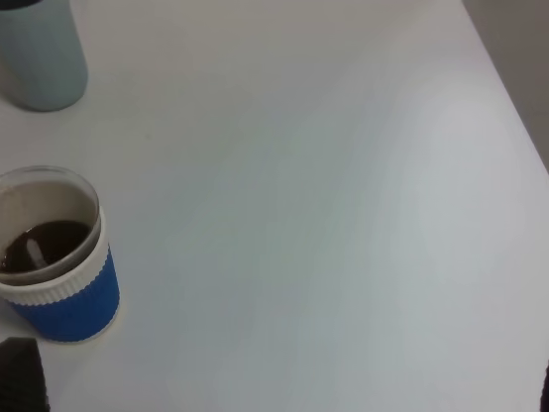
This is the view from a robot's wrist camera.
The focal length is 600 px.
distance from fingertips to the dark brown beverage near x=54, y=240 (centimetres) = 25.5
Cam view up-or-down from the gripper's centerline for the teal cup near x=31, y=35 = up
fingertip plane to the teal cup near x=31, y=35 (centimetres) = 37.1
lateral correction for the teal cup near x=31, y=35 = left
